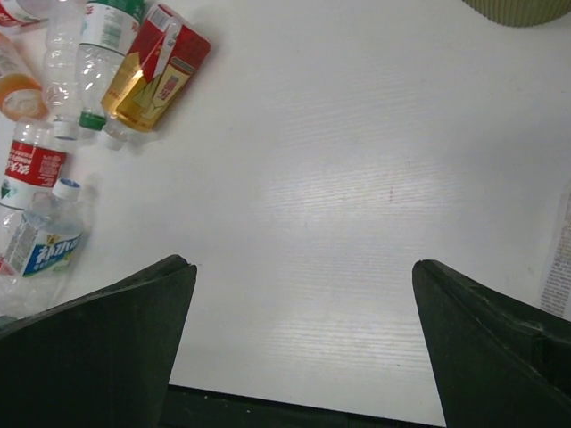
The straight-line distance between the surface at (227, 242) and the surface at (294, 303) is 0.109 m.
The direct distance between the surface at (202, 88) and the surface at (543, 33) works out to 0.367 m.
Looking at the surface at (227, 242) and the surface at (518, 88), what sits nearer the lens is the surface at (518, 88).
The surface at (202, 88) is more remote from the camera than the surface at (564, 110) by 0.176 m.
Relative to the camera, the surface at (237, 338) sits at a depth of 0.438 m.
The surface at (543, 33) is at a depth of 0.318 m.
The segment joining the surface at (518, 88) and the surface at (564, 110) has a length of 0.041 m.
